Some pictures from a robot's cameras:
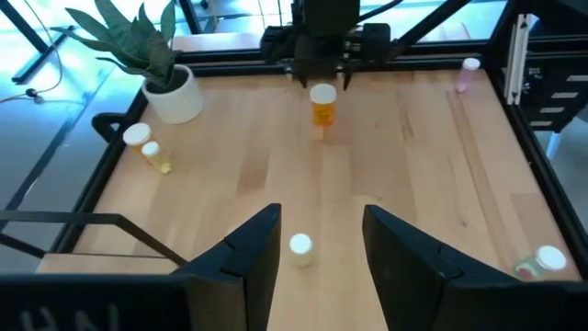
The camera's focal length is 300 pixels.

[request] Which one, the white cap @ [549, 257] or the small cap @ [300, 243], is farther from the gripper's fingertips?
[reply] The white cap
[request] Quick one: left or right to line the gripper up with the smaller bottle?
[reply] Left
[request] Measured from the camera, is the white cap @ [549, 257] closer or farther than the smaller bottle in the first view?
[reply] Closer
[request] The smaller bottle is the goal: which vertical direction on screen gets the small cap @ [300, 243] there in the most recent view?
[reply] Up
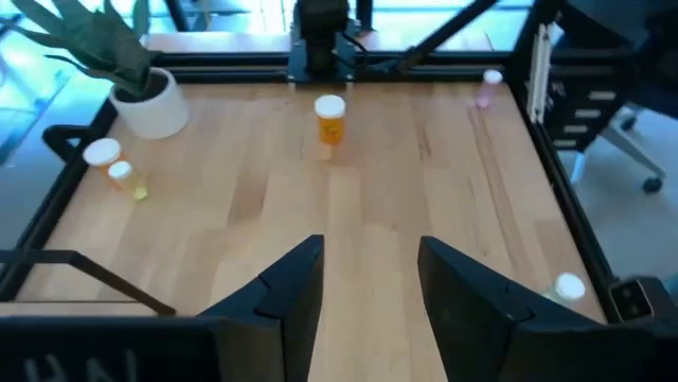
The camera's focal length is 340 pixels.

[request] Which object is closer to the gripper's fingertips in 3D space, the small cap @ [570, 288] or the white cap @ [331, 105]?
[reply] The small cap
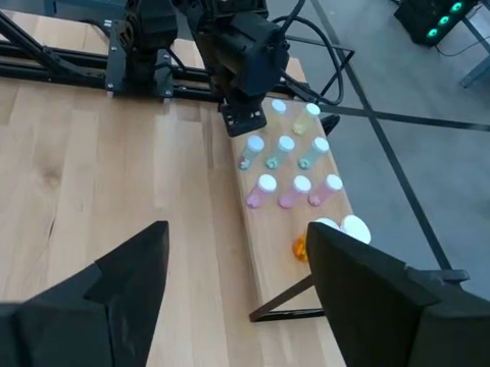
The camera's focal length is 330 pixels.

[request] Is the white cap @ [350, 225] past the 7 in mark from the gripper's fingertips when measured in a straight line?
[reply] Yes
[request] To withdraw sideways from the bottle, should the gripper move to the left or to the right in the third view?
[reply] Left
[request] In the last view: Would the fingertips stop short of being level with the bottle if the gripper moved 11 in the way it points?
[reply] Yes
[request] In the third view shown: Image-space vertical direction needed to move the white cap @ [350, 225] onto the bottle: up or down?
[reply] Up
